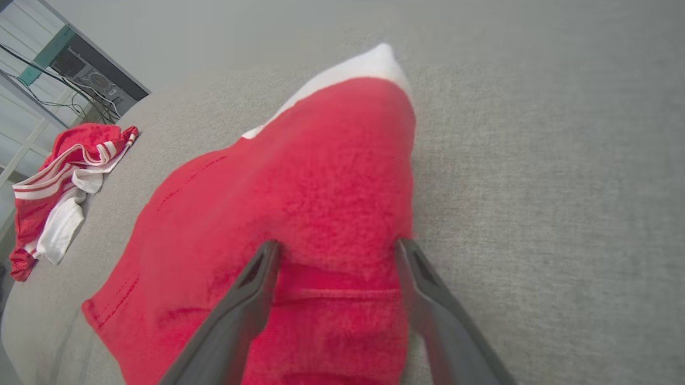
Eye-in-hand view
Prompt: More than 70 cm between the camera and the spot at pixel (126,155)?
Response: No

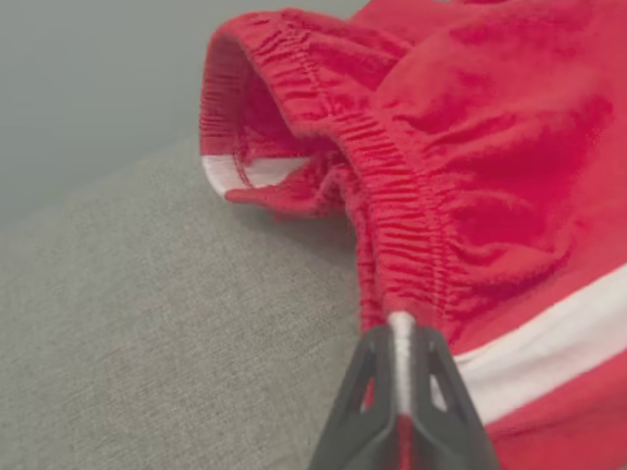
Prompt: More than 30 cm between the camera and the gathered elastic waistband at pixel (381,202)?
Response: No

